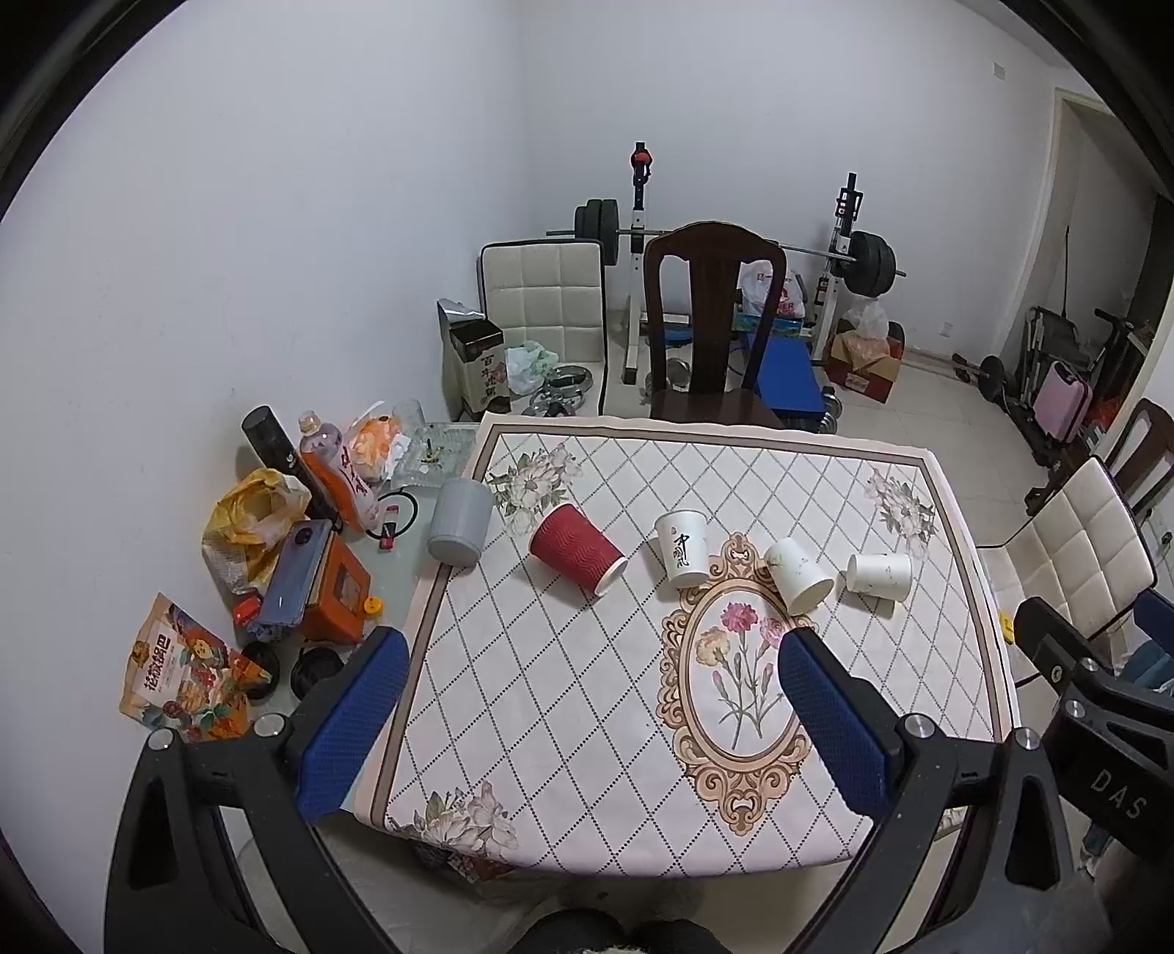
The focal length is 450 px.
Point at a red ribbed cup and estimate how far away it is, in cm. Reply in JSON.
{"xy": [576, 547], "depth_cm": 55.6}
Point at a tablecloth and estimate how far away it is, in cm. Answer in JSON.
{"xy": [587, 704], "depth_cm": 49.2}
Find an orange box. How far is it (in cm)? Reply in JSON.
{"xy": [334, 598], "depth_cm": 49.9}
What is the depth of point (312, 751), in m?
0.07
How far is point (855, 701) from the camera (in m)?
0.08
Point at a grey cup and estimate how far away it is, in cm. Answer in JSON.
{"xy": [460, 520], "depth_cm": 58.6}
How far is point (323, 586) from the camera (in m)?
0.48
